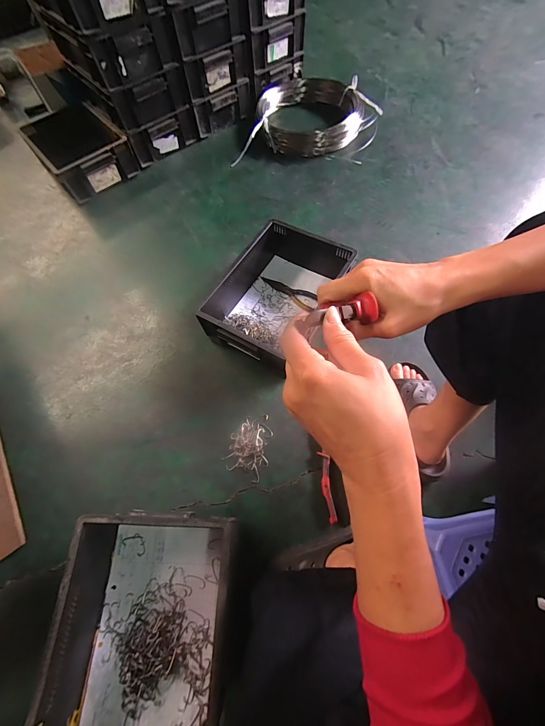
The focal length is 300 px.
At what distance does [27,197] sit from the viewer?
1048mm

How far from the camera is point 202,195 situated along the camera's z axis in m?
0.996

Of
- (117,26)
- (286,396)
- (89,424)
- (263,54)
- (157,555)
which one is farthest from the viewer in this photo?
(263,54)

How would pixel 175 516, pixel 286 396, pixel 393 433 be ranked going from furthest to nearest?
pixel 175 516 > pixel 286 396 > pixel 393 433

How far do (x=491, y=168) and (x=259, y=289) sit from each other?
0.881 meters

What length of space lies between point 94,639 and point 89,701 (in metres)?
0.075

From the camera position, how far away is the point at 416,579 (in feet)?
0.556

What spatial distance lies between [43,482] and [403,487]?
749 mm

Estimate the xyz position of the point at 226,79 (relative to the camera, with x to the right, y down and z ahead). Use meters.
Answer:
(-0.157, -0.974, 1.035)

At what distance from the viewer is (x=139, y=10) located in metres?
0.786

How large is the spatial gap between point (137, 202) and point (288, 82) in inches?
29.91

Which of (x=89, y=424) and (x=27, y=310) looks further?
(x=27, y=310)

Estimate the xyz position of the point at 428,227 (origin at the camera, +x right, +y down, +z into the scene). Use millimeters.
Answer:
(456, -397, 882)

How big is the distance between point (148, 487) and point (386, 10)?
7.944 ft

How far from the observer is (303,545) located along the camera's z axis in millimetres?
545

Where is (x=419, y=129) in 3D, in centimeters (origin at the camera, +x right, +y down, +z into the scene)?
(52.5, -83.7, 107.7)

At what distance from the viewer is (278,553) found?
540 millimetres

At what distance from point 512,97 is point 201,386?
1574 millimetres

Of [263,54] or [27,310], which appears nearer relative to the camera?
[27,310]

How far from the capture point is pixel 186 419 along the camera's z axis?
67.2 cm

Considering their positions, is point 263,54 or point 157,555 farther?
point 263,54

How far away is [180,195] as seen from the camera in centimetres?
101.5

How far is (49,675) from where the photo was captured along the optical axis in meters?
0.416
